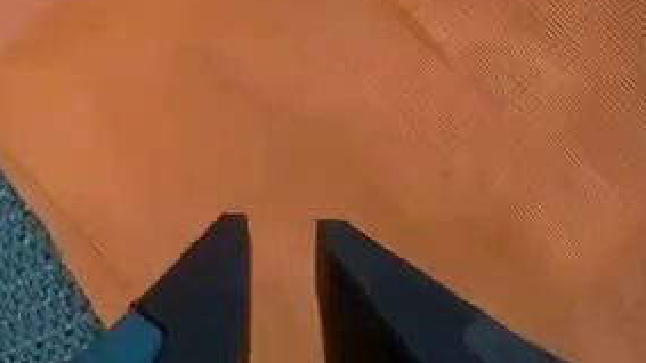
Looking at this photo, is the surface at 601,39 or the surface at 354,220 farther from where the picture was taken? The surface at 354,220.
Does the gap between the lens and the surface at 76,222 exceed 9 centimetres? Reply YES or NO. YES.
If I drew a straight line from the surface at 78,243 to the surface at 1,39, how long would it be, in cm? 5.0 centimetres.
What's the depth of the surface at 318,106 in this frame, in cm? 14.1 centimetres.
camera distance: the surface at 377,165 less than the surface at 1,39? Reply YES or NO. YES.
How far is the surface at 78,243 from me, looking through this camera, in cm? 16.6 centimetres.
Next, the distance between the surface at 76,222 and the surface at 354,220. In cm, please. 6.6 centimetres.
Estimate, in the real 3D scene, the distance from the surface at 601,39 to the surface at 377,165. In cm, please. 4.3 centimetres.
